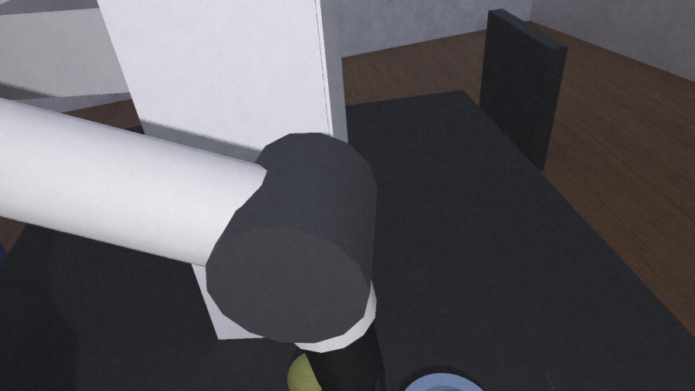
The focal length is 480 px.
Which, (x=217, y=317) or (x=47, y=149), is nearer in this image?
(x=47, y=149)

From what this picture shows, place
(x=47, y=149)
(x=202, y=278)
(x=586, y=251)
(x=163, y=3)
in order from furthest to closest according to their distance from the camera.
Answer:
(x=586, y=251) > (x=202, y=278) > (x=163, y=3) > (x=47, y=149)

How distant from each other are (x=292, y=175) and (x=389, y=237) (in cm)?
55.9

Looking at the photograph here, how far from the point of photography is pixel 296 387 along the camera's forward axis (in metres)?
0.532

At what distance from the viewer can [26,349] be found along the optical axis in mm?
657

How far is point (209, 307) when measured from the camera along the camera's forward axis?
610 mm

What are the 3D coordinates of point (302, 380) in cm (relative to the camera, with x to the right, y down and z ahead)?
(-5.1, 20.6, 53.1)

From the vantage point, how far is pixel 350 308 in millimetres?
243

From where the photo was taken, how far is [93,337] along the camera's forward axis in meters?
0.665

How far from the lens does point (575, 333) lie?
2.019ft

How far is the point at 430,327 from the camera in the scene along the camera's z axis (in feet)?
2.095

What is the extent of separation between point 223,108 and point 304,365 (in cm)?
29.9

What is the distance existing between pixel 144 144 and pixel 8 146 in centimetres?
6.4

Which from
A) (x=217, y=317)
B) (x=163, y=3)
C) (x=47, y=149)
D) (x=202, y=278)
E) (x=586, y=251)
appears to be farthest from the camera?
(x=586, y=251)

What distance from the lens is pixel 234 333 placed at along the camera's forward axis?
0.640 meters

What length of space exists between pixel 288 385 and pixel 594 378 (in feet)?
1.180

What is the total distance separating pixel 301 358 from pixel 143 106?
12.74 inches

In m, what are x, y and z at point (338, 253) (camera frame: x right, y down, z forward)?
(-0.004, 0.027, 0.221)

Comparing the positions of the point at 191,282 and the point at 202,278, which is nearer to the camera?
the point at 202,278

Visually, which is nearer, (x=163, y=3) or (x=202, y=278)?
(x=163, y=3)

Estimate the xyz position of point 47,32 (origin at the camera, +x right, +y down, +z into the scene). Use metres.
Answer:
(-0.272, -0.148, 0.431)

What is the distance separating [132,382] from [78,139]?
1.522 feet

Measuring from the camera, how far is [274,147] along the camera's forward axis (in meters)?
0.285
